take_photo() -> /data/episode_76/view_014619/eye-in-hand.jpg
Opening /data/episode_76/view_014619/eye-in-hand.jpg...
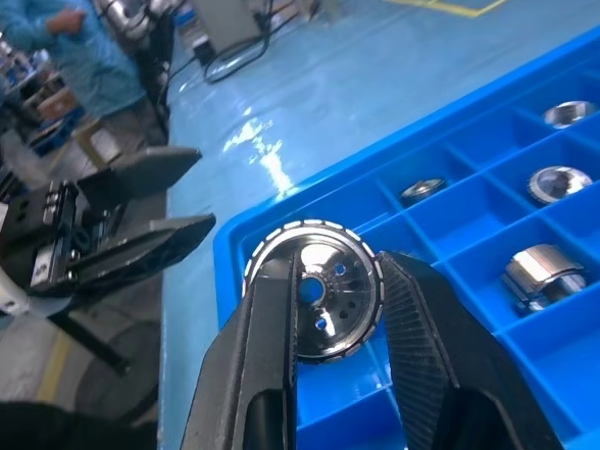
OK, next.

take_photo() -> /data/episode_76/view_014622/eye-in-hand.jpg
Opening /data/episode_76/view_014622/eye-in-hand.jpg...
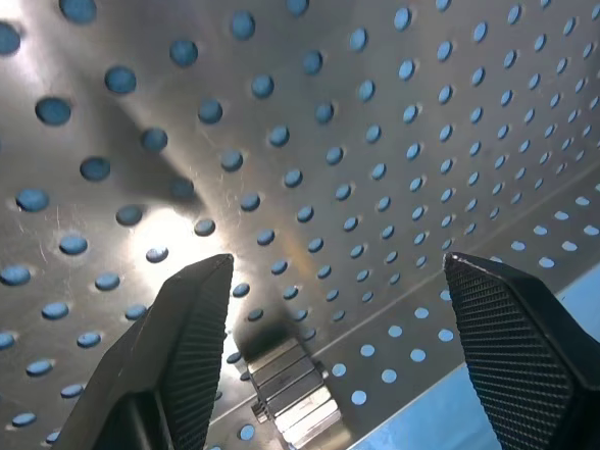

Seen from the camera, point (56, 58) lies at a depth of 3.6 inches.
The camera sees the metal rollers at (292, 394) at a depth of 5.8 inches.
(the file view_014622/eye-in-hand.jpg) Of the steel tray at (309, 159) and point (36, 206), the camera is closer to point (36, 206).
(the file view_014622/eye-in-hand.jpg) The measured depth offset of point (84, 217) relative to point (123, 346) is 1.7 inches.
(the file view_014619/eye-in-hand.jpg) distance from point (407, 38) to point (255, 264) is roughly 23.0 inches
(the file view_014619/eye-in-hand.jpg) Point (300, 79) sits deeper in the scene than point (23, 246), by 17.8 inches.
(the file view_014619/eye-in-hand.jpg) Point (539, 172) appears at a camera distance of 9.4 inches.
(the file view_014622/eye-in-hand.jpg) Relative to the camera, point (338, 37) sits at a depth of 4.8 inches.
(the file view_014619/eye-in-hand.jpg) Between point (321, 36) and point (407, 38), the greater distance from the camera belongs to point (321, 36).
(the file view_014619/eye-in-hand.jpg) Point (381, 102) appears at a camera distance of 18.6 inches.
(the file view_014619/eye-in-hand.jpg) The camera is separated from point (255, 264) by 4.4 inches.
